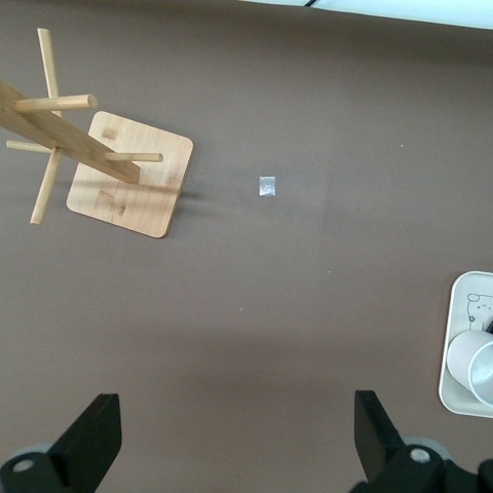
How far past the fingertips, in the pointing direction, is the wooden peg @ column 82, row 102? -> 13.1 cm.
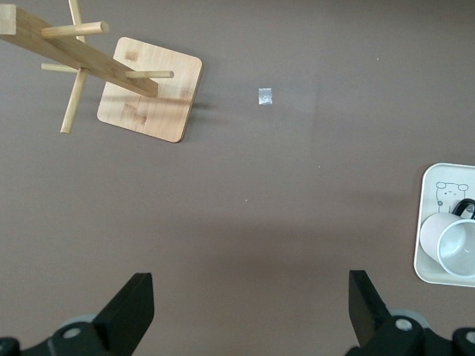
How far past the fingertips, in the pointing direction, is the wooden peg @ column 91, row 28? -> 13.2 cm.
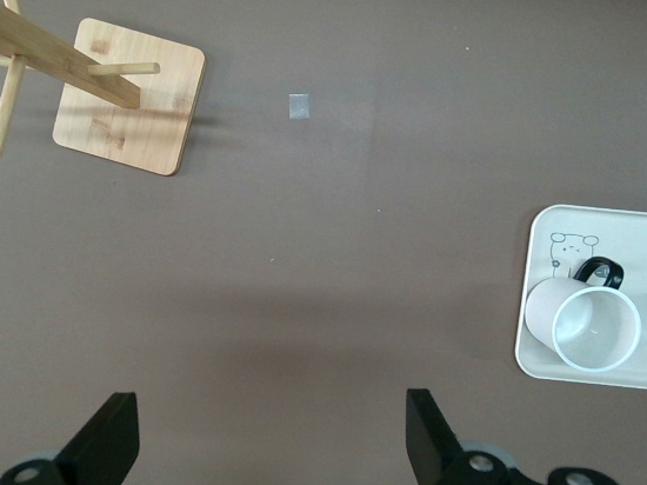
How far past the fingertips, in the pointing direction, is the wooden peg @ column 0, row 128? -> 17.7 cm.
